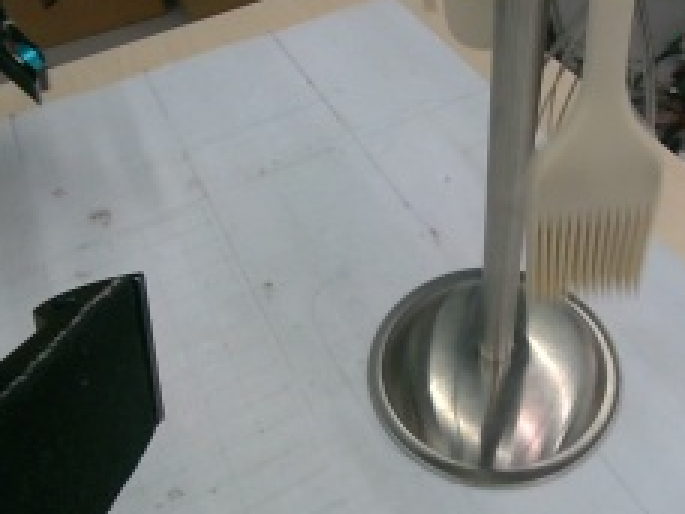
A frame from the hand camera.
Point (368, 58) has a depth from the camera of 604 mm.
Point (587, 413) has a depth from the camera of 348 mm.
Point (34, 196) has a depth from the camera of 536 mm.
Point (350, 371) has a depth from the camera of 393 mm.
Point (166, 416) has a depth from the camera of 391 mm.
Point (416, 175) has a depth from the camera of 496 mm.
